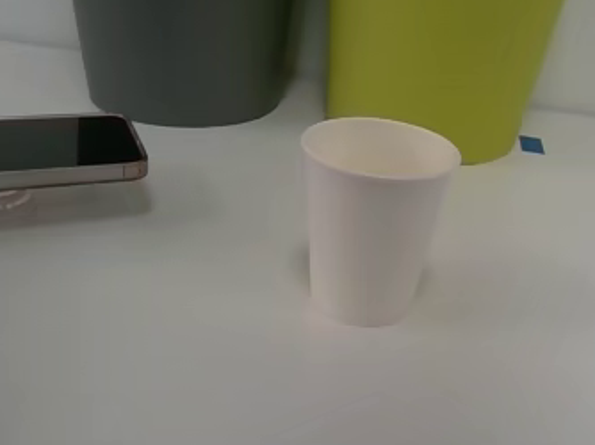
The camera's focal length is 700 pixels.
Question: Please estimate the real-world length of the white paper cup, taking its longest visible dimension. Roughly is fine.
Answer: close to 0.10 m

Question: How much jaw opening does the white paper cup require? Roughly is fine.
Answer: Somewhere near 0.06 m.

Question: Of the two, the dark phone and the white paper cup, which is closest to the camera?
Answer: I'd say the white paper cup.

